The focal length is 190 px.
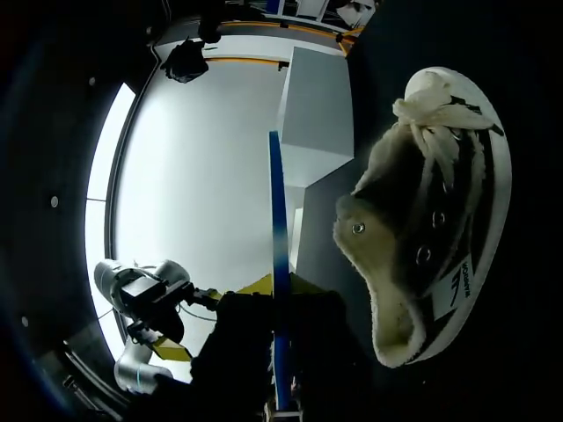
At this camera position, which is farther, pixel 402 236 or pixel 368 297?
pixel 368 297

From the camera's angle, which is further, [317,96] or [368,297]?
[317,96]

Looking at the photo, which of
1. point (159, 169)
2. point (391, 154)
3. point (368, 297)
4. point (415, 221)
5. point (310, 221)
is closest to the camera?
point (415, 221)

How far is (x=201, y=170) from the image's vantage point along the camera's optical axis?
150.7 cm

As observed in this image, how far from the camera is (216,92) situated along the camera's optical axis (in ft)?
5.05

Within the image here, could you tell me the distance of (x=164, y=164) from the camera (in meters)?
1.46

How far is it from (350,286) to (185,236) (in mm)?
1548

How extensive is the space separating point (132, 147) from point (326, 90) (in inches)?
81.57

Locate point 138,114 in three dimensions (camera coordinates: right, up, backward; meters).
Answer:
(-1.664, 1.088, -1.426)

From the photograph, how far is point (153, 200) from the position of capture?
1.44 metres

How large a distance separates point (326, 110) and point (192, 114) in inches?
67.34

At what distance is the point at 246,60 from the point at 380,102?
50.25 inches

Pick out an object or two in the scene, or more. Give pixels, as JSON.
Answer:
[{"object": "insole", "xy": [278, 220]}]

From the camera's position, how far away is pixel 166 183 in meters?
1.46

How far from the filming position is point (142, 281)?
0.717ft

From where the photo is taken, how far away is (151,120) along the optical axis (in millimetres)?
1448

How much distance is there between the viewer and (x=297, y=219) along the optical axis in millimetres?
1451

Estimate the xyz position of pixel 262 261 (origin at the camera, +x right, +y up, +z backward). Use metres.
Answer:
(-0.181, -0.452, -1.557)
